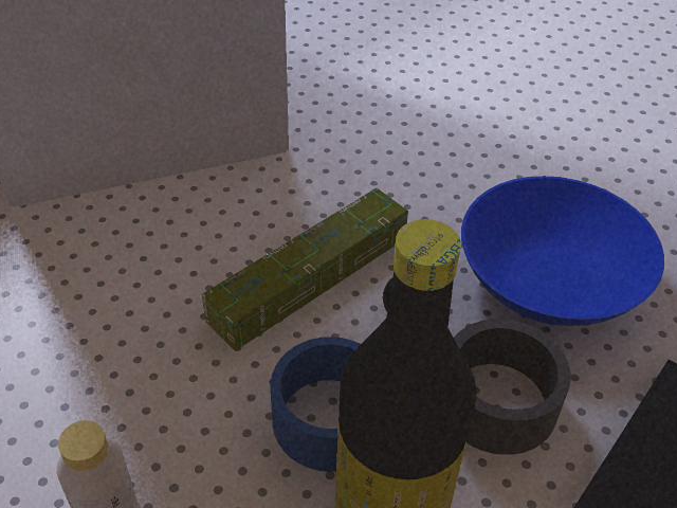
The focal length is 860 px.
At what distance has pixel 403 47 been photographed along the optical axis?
1.05m

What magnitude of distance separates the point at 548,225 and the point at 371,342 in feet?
1.35

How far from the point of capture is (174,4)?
0.75m

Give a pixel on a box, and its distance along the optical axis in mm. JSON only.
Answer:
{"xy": [303, 268], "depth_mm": 742}

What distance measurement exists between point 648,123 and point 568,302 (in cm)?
29.5

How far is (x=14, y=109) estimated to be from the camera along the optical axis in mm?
766

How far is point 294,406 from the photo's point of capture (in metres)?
0.69

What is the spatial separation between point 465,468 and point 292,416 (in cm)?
14.0

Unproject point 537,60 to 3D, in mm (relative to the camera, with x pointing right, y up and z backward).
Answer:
(237, 229, -1033)

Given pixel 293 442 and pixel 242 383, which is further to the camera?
pixel 242 383

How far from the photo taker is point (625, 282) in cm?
76.6

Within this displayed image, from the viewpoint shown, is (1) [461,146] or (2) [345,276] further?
(1) [461,146]

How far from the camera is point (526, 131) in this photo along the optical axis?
93.9 cm

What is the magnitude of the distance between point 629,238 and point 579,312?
3.43 inches

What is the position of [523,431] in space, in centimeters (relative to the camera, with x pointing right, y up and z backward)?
(13.6, -13.1, -64.2)

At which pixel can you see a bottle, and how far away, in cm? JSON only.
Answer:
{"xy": [93, 469], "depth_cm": 55.6}

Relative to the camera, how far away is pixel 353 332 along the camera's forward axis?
0.74m

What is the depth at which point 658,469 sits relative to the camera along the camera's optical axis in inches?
25.10
